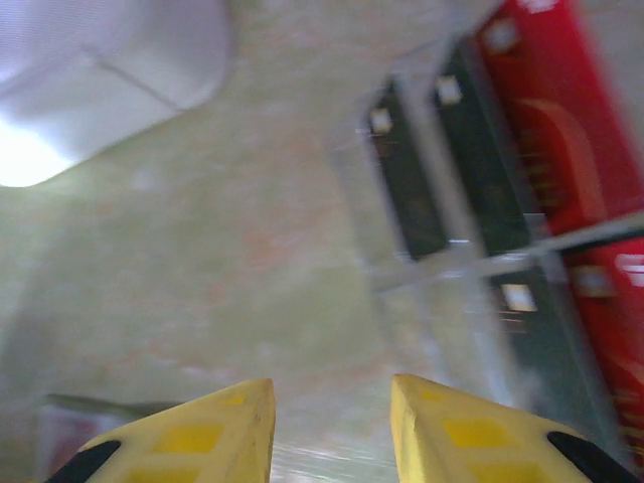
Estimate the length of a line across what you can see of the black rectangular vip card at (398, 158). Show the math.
Physical span: about 8.4 cm
Edge pixels: (379, 99), (430, 254)
Span in the image = sqrt((430 - 379)^2 + (254 - 99)^2) = 163 px
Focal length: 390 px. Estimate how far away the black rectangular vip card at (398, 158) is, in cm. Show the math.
Distance from the camera = focal length * physical span / span in the image = 390 * 8.4 / 163 = 20.1 cm
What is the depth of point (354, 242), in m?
0.253
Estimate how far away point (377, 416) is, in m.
0.240
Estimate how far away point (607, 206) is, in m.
0.126
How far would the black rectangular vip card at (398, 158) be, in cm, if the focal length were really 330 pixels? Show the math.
Distance from the camera = focal length * physical span / span in the image = 330 * 8.4 / 163 = 17.0 cm
